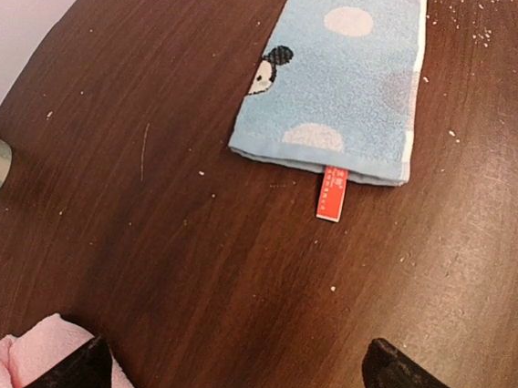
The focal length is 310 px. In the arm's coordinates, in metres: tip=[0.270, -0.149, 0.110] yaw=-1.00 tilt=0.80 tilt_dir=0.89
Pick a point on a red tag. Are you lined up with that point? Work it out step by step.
Red tag: pixel (332, 193)
Going straight down, the gripper lands at: (284, 332)
Offset right in the picture ≈ 0.035 m
Offset up in the picture ≈ 0.087 m
Picture right, in the arm's axes = (cos(yaw), sin(yaw)) = (cos(-1.00), sin(-1.00)) = (0.540, -0.841)
Picture up, in the arm's axes = (-sin(yaw), cos(yaw)) = (0.841, 0.540)
Move = offset right × picture right + offset up × picture up = 0.035 × (0.540, -0.841) + 0.087 × (0.841, 0.540) = (0.092, 0.018) m
Goal = tip + move = (0.270, -0.149) + (0.092, 0.018) = (0.362, -0.131) m
Distance to move = √(0.092² + 0.018²) = 0.094 m
Lined up (within 0.02 m)? 0.094 ≥ 0.02, so no
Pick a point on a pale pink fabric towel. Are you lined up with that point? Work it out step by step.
Pale pink fabric towel: pixel (18, 361)
Going straight down, the gripper lands at: (284, 332)
Offset right in the picture ≈ -0.235 m
Offset up in the picture ≈ -0.056 m
Picture right, in the arm's axes = (cos(yaw), sin(yaw)) = (cos(-1.00), sin(-1.00)) = (0.540, -0.841)
Picture up, in the arm's axes = (-sin(yaw), cos(yaw)) = (0.841, 0.540)
Move = offset right × picture right + offset up × picture up = -0.235 × (0.540, -0.841) + (-0.056) × (0.841, 0.540) = (-0.174, 0.167) m
Goal = tip + move = (0.270, -0.149) + (-0.174, 0.167) = (0.096, 0.018) m
Distance to move = √((-0.174)² + 0.167²) = 0.241 m
Lined up (within 0.02 m)? 0.241 ≥ 0.02, so no
